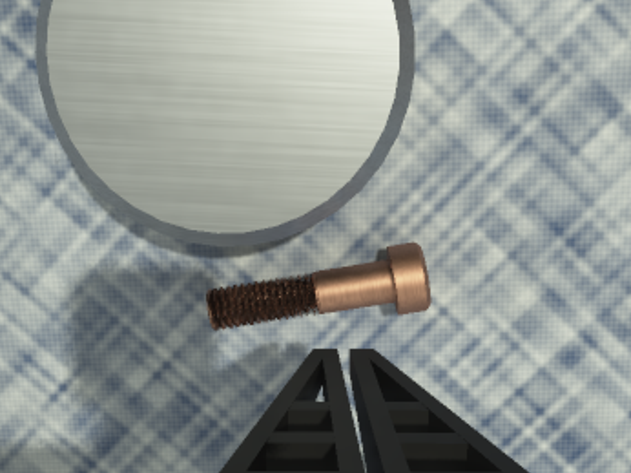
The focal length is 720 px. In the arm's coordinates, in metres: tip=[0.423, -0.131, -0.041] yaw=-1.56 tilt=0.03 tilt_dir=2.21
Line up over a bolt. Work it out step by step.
Bolt: pixel (327, 291)
Going straight down, the gripper lands at: (334, 283)
Gap right in the picture ≈ -0.002 m
Gap up in the picture ≈ -0.002 m
Picture right, in the arm's axes = (cos(yaw), sin(yaw)) = (cos(-1.56), sin(-1.56)) = (0.011, -1.000)
Picture up, in the arm's axes = (-sin(yaw), cos(yaw)) = (1.000, 0.011)
Move = gap right * picture right + gap up * picture up = -0.002 * (0.011, -1.000) + (-0.002) * (1.000, 0.011) = (-0.002, 0.002) m
Goal = tip + move = (0.423, -0.131) + (-0.002, 0.002) = (0.421, -0.129) m
Distance to move = sqrt((-0.002)^2 + 0.002^2) = 0.003 m
Lined up before the move (within 0.02 m)? 0.003 < 0.02, so yes
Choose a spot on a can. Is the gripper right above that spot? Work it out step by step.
Can: pixel (225, 48)
Going straight down, the gripper lands at: (334, 283)
Gap right in the picture ≈ -0.025 m
Gap up in the picture ≈ 0.058 m
Picture right, in the arm's axes = (cos(yaw), sin(yaw)) = (cos(-1.56), sin(-1.56)) = (0.011, -1.000)
Picture up, in the arm's axes = (-sin(yaw), cos(yaw)) = (1.000, 0.011)
Move = gap right * picture right + gap up * picture up = -0.025 * (0.011, -1.000) + 0.058 * (1.000, 0.011) = (0.058, 0.026) m
Goal = tip + move = (0.423, -0.131) + (0.058, 0.026) = (0.481, -0.105) m
Distance to move = sqrt(0.058^2 + 0.026^2) = 0.064 m
Lined up (within 0.02 m)? 0.064 >= 0.02, so no
